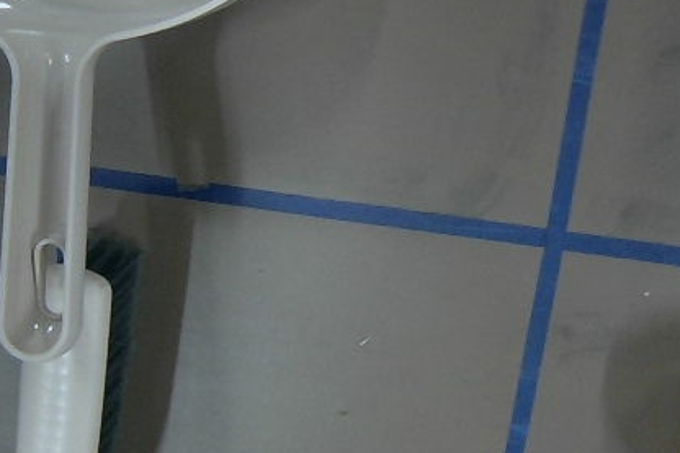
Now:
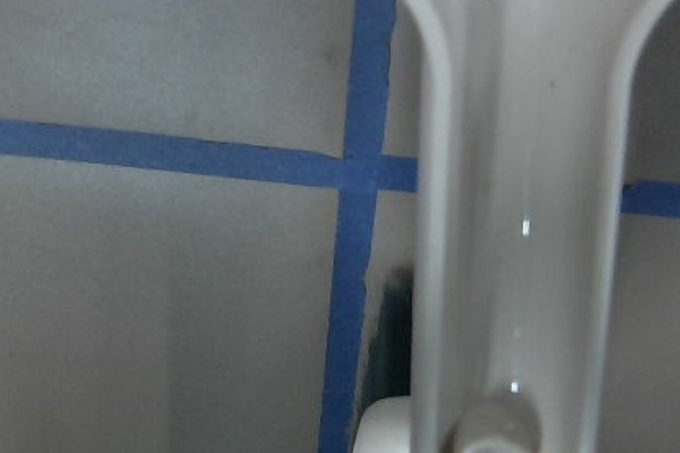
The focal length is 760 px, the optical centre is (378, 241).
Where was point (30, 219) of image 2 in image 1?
out of view
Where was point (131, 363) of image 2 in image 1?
out of view
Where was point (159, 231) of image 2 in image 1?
out of view
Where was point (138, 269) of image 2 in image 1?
out of view
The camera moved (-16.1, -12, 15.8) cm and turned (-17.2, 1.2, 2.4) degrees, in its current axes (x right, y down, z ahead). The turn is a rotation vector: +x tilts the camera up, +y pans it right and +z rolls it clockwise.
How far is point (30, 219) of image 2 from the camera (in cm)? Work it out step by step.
Same point in image 1: out of view, so can't triangulate
Depth ≈ 20.2 cm
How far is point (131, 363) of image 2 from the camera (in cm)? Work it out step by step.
Same point in image 1: out of view, so can't triangulate
Depth ≈ 22.6 cm
